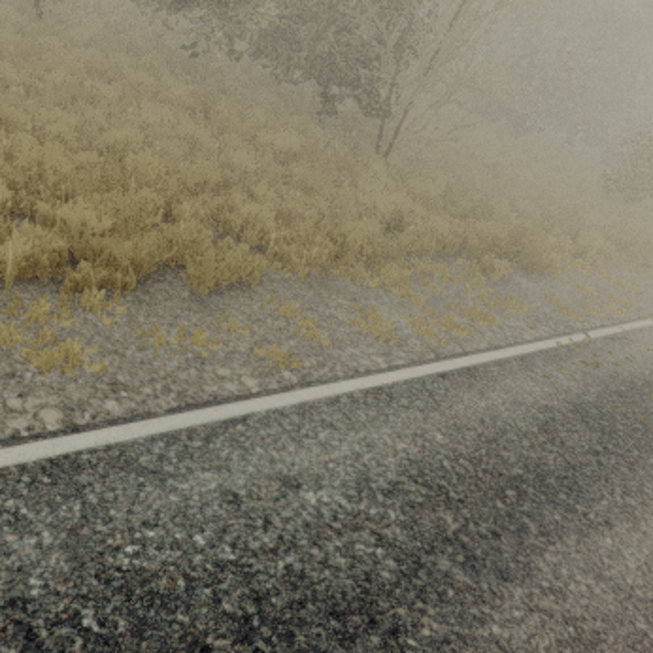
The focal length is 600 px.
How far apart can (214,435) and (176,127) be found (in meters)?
8.25

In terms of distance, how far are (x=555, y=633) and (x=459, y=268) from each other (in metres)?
7.96

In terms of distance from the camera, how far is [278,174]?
11.3 m

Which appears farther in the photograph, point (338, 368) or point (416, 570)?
point (338, 368)

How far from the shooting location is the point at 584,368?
9207 mm

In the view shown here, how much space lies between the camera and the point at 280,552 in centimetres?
380

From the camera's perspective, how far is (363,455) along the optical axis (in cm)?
514

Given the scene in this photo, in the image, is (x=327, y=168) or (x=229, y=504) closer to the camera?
(x=229, y=504)

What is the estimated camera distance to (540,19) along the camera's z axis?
1282 inches

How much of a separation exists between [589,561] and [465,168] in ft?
53.9

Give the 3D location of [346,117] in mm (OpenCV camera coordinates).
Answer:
(374, -5988, 18793)

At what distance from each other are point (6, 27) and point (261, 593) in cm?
1346

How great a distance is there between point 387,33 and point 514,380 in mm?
12019

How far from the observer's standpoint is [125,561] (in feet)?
10.6

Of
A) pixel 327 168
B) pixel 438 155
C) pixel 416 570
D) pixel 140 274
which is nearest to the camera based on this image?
pixel 416 570

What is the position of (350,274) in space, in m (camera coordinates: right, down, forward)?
(0.26, -0.71, 9.04)

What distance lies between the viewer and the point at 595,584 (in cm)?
496

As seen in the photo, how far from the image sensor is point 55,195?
7.11 meters

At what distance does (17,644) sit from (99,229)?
448 centimetres

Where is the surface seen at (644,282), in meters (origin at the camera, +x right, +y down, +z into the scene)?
(7.70, -0.97, 17.00)

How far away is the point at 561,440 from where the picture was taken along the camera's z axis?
691 centimetres

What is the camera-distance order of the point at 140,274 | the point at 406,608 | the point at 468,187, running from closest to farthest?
the point at 406,608
the point at 140,274
the point at 468,187
